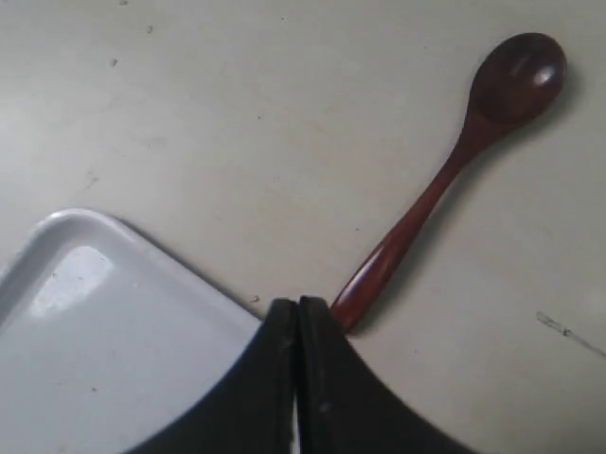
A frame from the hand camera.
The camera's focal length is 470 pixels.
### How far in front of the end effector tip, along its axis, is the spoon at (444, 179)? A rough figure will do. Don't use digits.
One hundred seventeen millimetres

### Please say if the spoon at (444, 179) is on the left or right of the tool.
Right

